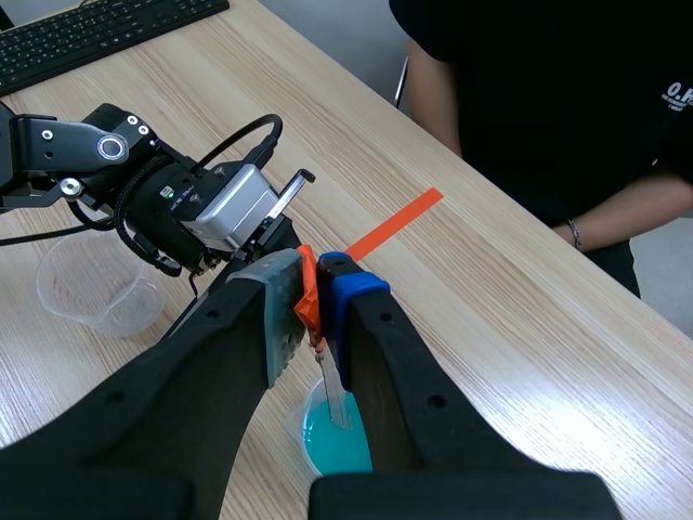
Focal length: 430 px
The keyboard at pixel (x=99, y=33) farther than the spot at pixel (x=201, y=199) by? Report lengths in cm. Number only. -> 42.6
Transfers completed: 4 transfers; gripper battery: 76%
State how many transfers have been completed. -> 4 transfers
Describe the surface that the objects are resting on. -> They are on a light wood-grain tabletop.
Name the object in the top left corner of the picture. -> It is a black computer keyboard.
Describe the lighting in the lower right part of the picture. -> Bright, with a glare reflection
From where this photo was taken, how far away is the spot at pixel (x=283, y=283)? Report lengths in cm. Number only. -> 11.1
